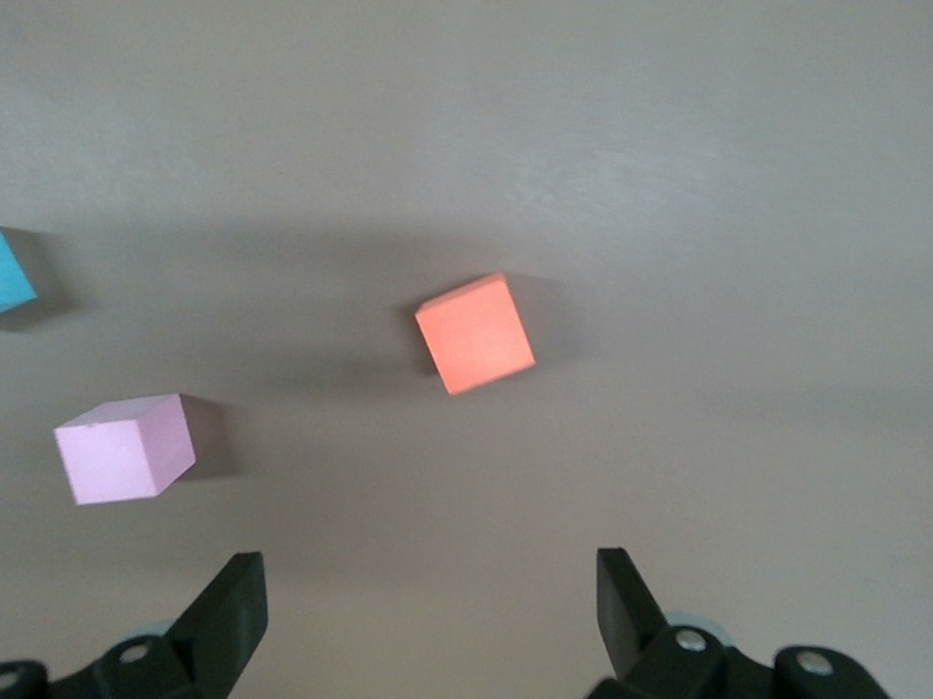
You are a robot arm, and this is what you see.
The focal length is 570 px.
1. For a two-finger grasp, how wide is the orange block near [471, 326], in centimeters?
6.3 centimeters.
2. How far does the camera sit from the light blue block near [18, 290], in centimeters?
41.6 centimeters.
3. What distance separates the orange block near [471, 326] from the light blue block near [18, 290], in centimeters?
34.1 centimeters.
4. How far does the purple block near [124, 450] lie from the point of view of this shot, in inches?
15.5 inches.
